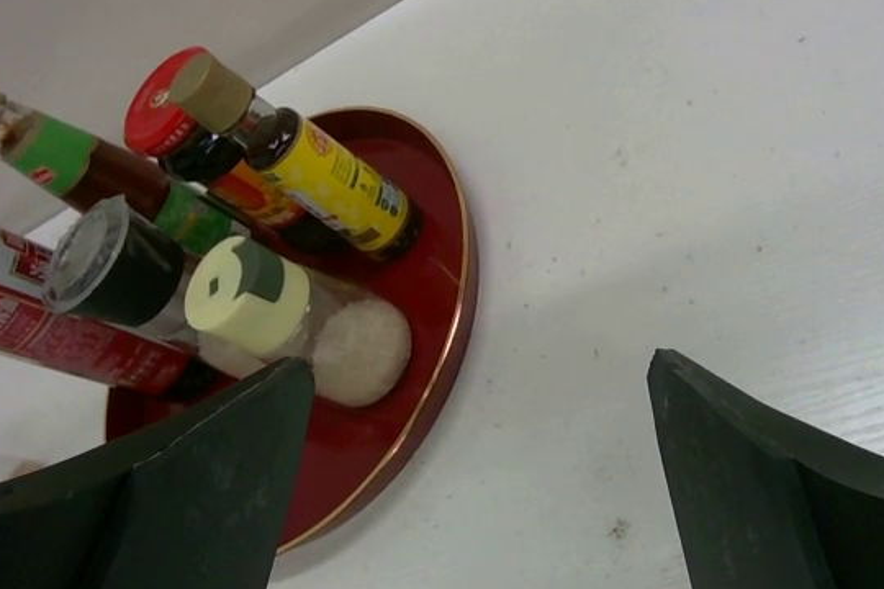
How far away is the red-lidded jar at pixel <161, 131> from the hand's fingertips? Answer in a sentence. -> From the end effector fingertips to the red-lidded jar at pixel <161, 131> it is 10.0 inches.
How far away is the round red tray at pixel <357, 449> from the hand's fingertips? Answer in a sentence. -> From the end effector fingertips to the round red tray at pixel <357, 449> it is 8.7 inches.
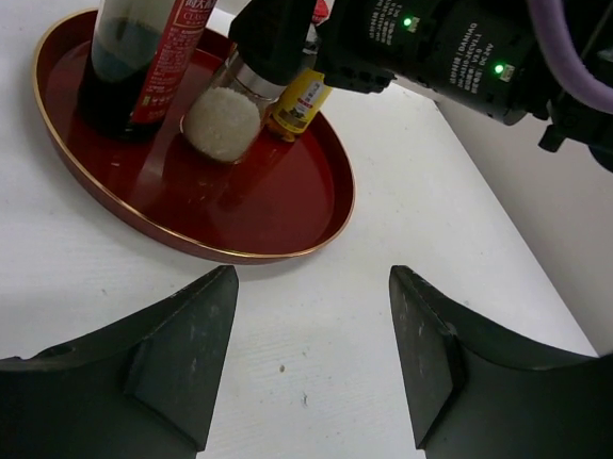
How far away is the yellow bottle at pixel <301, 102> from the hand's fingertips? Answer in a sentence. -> From the end effector fingertips to the yellow bottle at pixel <301, 102> it is 12.3 inches.
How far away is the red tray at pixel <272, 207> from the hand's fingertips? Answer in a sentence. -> From the end effector fingertips to the red tray at pixel <272, 207> it is 9.7 inches.
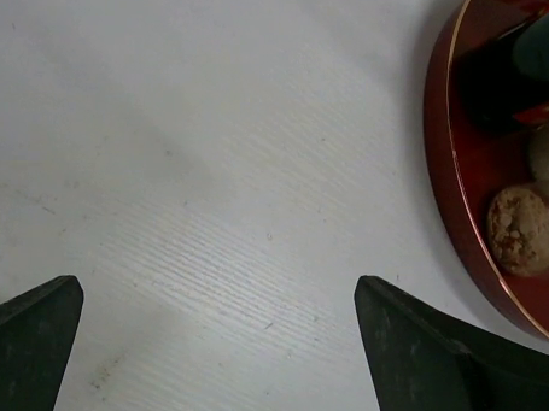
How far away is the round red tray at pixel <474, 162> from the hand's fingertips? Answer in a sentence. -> From the end effector fingertips to the round red tray at pixel <474, 162> it is 9.8 inches.
